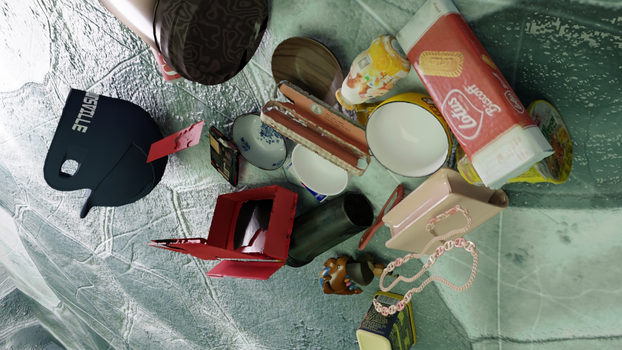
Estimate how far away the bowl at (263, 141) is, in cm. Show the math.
Opposite edges: (235, 119), (282, 164)
True size ≈ 11.5 cm
Size in pixels = √((282 − 235)² + (164 − 119)²) = 65 px
Focal length ≈ 450 px
Distance = focal length × true size ÷ size in pixels = 450 × 11.5 ÷ 65 = 79.6 cm
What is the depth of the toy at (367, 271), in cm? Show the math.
Opposite edges: (349, 257), (373, 277)
True size ≈ 5.9 cm
Size in pixels = √((373 − 349)² + (277 − 257)²) = 31 px
Distance = focal length × true size ÷ size in pixels = 450 × 5.9 ÷ 31 = 85.6 cm
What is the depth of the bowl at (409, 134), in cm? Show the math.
Opposite edges: (365, 136), (451, 137)
True size ≈ 11.7 cm
Size in pixels = √((451 − 365)² + (137 − 136)²) = 86 px
Distance = focal length × true size ÷ size in pixels = 450 × 11.7 ÷ 86 = 61.2 cm
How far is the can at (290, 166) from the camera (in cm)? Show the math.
Opposite edges: (288, 163), (324, 200)
True size ≈ 9.2 cm
Size in pixels = √((324 − 288)² + (200 − 163)²) = 52 px
Distance = focal length × true size ÷ size in pixels = 450 × 9.2 ÷ 52 = 79.6 cm
